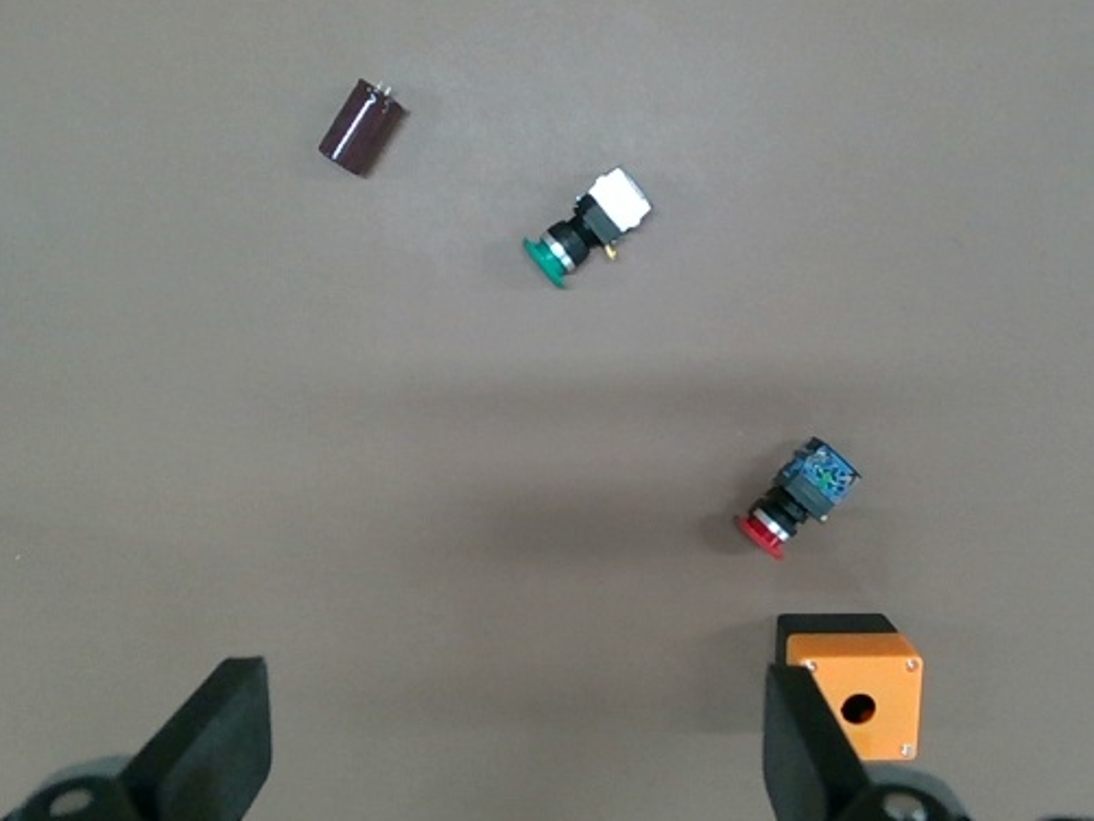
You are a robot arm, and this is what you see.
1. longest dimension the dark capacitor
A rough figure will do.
~2 in.
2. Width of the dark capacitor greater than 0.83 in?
Yes.
